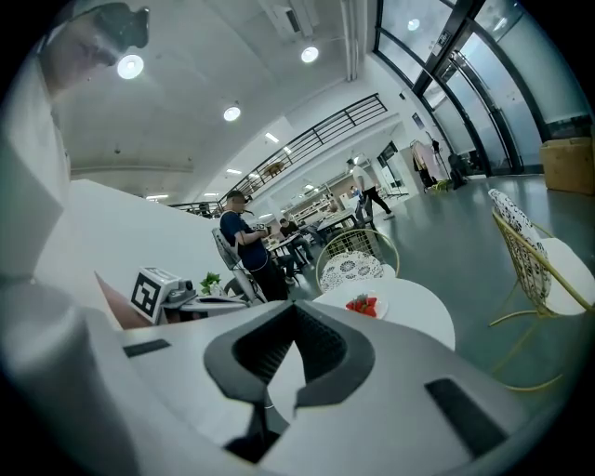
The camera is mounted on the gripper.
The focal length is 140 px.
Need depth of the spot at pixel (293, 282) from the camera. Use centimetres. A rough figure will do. 265 cm
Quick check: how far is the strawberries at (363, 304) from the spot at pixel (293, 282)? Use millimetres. 2423 mm
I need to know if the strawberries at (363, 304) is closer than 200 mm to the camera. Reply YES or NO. NO
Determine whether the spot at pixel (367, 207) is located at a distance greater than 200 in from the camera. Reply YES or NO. NO
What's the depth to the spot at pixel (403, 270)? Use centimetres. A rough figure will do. 146 cm
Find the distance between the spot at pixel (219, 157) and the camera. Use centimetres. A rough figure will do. 454 cm
